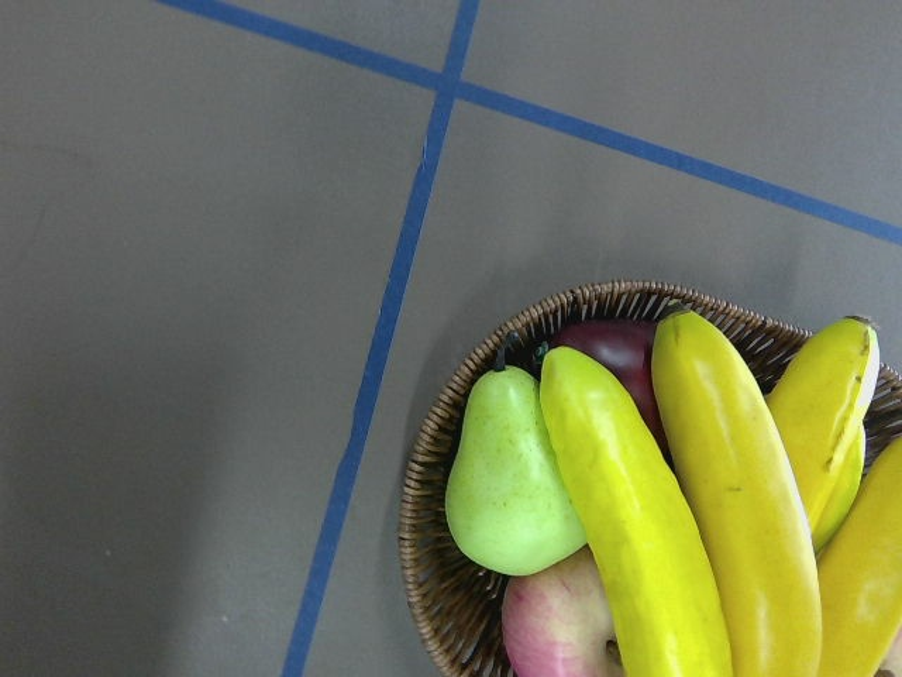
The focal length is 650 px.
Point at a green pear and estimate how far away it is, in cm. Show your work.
Position in the image: (509, 473)
Endpoints: (472, 387), (530, 573)
Apparent size = √((530 - 472)² + (573 - 387)²) = 195 px
Physical size ≈ 8.4 cm
Distance from the camera = focal length × physical size / apparent size = 650 × 8.4 / 195 = 28.0 cm
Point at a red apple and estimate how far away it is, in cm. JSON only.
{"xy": [557, 629], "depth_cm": 27.5}
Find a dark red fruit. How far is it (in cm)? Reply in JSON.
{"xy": [613, 353], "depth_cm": 29.7}
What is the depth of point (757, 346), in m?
0.337
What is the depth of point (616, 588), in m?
0.247
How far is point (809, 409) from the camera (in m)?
0.280
